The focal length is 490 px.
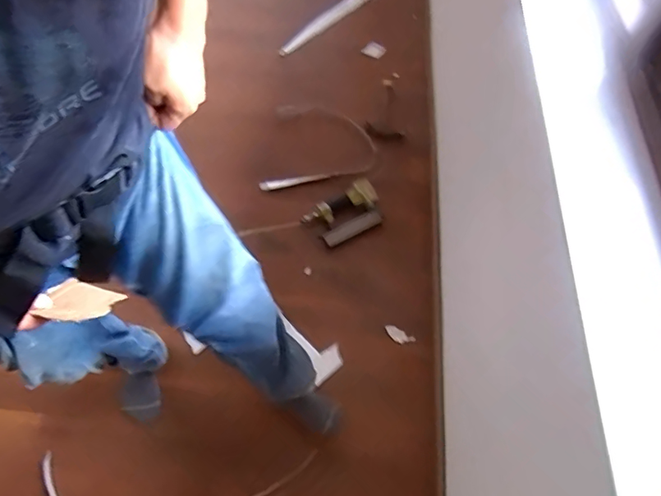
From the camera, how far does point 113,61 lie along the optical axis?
13.05 inches

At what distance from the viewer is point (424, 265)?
1.57 m

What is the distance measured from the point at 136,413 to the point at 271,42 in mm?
1673

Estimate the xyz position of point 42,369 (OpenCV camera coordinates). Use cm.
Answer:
(-44.7, 18.8, 77.1)

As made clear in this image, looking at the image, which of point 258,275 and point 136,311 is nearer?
point 258,275

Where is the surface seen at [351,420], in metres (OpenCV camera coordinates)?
(0.064, 0.516, 1.475)

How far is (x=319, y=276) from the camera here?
159.8cm

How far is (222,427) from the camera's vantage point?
1390 mm

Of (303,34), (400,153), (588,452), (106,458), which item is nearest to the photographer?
(588,452)

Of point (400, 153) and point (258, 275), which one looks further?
point (400, 153)

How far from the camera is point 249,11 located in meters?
2.29

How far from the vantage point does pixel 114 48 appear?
32.3cm

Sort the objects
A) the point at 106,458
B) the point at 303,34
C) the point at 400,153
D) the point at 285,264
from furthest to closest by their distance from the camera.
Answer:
the point at 303,34, the point at 400,153, the point at 285,264, the point at 106,458

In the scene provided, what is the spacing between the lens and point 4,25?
0.25m

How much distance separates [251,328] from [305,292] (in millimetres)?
665

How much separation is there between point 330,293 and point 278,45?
1282mm

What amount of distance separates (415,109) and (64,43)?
6.096ft

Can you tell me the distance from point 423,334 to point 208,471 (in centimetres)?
70.6

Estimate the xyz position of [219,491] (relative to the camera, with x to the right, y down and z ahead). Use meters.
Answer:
(-0.292, 0.643, 1.307)

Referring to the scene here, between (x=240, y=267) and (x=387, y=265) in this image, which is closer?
(x=240, y=267)

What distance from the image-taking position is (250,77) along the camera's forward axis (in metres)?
2.14

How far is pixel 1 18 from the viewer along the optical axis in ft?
0.82

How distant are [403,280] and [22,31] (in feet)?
4.45
